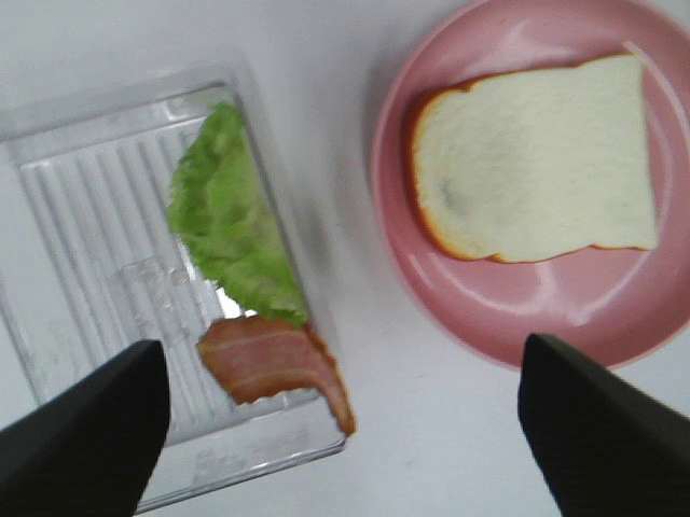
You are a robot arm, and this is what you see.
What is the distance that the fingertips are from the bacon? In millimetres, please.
185

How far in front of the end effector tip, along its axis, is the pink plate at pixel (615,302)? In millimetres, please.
176

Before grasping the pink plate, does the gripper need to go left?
No.

